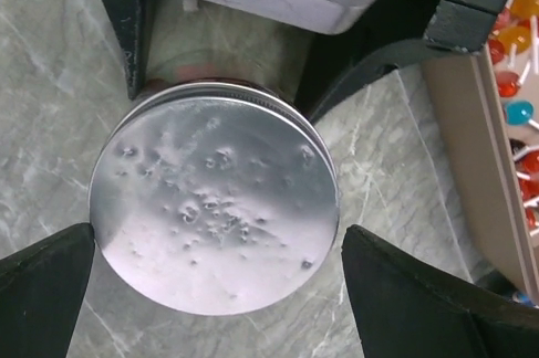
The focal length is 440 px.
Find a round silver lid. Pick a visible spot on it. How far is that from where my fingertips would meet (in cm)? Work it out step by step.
Where the fingertips would meet: pixel (214, 233), depth ≈ 14.9 cm
Round silver lid: pixel (215, 195), depth ≈ 13.9 cm
Ahead = object depth − fingertip depth = 13.9 − 14.9 = -1.0 cm
Right of the fingertips ≈ 0.1 cm
Down from the fingertips ≈ -1.3 cm
Straight-line distance = √(ahead² + right² + down²) = √((-1.0)² + 0.1² + (-1.3)²) = 1.6 cm
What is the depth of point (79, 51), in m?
0.220
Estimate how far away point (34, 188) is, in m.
0.247
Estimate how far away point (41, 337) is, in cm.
11.1
